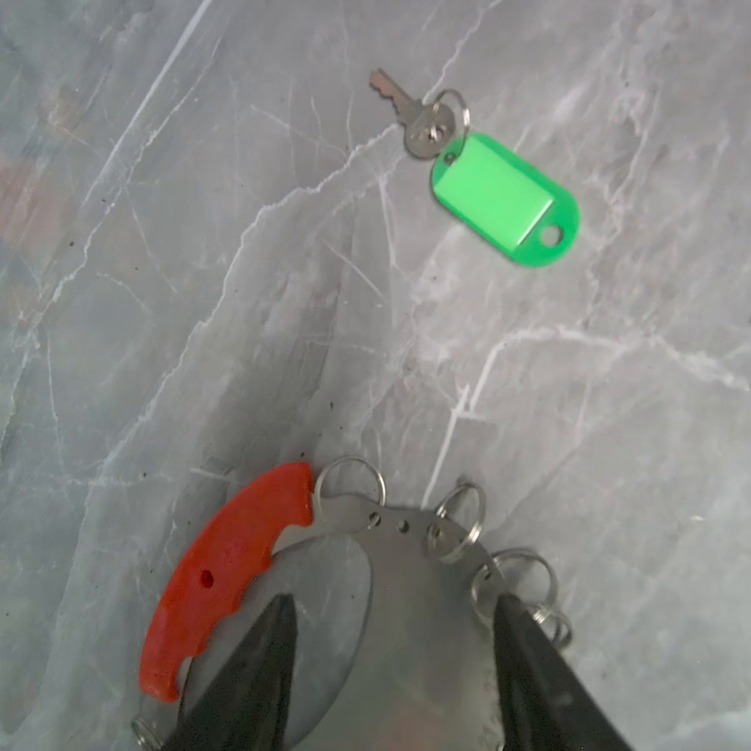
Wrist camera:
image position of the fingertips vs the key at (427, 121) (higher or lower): lower
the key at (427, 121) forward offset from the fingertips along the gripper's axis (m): 0.09
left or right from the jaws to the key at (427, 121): right
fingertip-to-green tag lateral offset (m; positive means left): -0.03
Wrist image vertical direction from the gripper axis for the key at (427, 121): up
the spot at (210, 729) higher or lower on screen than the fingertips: lower
